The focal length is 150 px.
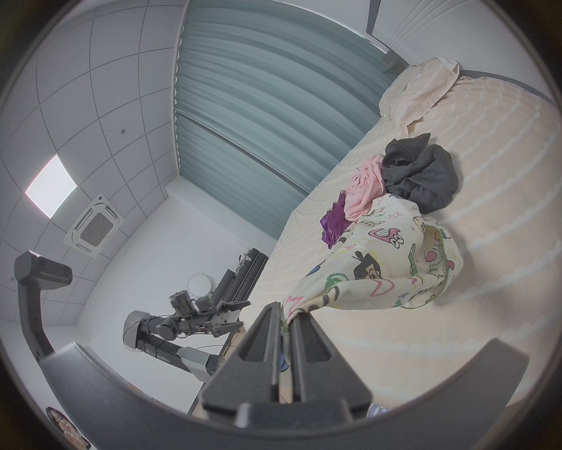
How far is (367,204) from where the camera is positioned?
397mm

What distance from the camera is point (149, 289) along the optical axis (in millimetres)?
2274

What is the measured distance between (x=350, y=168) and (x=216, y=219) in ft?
9.086

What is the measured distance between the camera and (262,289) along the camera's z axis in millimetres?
1150

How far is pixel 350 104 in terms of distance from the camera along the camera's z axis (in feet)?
3.508

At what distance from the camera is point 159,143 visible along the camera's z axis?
6.479 feet

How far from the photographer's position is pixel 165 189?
288.8 centimetres

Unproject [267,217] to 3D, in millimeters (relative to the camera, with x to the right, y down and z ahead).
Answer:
(-236, -146, 2838)

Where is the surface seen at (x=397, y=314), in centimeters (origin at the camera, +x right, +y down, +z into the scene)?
(22.0, 16.6, 21.4)

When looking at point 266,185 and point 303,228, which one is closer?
point 303,228

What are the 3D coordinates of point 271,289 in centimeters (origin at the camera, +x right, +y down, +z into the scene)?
(-5.7, 42.1, 94.4)

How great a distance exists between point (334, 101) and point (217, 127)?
1.547 metres

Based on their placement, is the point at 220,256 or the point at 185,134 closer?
the point at 185,134

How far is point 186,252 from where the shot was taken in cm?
285.9

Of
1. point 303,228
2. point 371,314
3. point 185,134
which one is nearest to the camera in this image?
point 371,314

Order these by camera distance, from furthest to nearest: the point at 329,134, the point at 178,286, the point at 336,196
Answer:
the point at 178,286
the point at 329,134
the point at 336,196

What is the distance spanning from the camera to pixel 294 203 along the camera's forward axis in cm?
228.9

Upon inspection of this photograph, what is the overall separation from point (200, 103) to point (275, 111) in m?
1.153

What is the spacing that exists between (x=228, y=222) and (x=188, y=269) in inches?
50.69

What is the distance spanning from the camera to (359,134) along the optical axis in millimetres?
1239

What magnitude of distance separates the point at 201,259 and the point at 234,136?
8.017 ft

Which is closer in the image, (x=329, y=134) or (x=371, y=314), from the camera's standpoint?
(x=371, y=314)

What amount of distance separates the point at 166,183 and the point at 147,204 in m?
0.610
